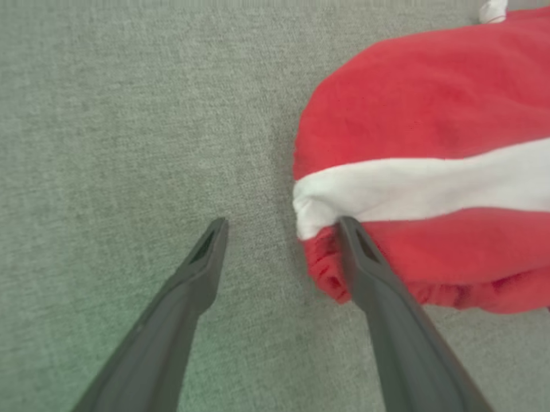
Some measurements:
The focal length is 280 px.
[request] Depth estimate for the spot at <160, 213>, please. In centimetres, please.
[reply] 10.3 cm
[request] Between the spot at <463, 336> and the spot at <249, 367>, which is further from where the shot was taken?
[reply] the spot at <463, 336>
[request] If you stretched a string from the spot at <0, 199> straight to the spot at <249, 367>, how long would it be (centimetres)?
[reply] 10.4 cm
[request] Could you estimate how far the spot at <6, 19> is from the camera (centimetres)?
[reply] 10.8 cm
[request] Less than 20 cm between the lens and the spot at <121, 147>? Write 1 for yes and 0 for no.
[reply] 1
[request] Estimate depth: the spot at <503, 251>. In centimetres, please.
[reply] 9.0 cm
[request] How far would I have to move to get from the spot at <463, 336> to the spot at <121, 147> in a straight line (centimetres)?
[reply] 17.0 cm
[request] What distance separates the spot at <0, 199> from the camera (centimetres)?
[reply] 9.2 cm
